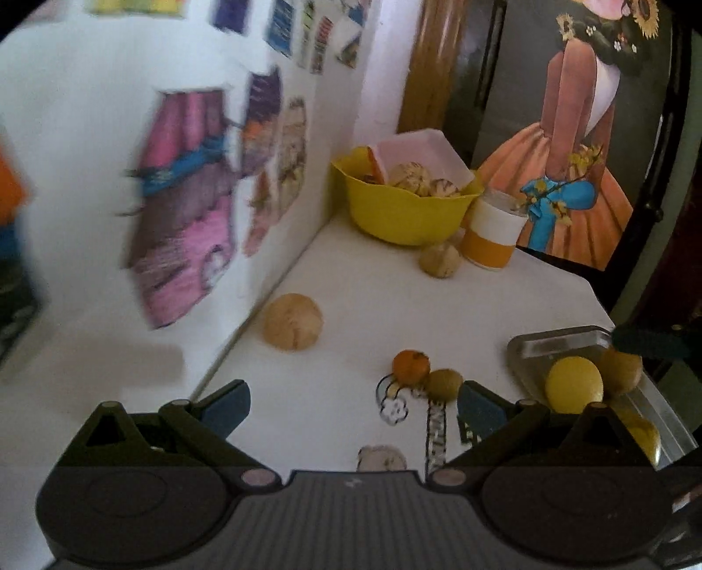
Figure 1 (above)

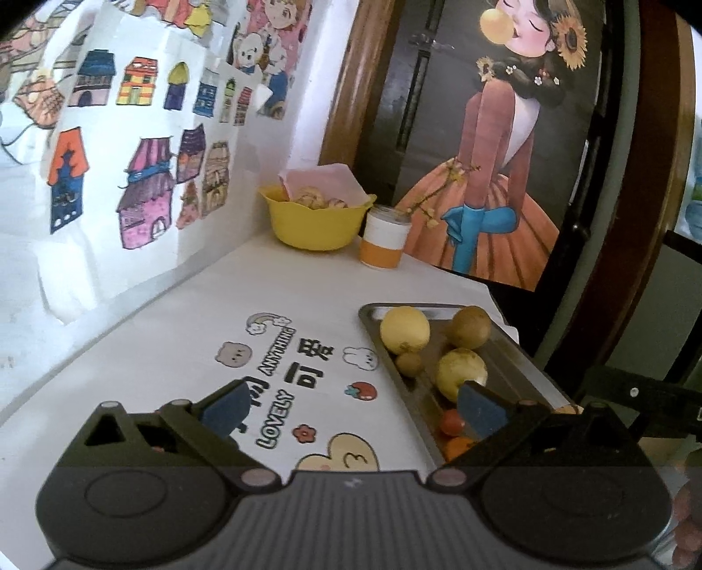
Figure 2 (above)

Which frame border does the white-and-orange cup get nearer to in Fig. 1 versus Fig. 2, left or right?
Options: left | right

right

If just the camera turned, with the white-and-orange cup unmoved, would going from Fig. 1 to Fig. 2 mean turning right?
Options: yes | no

yes

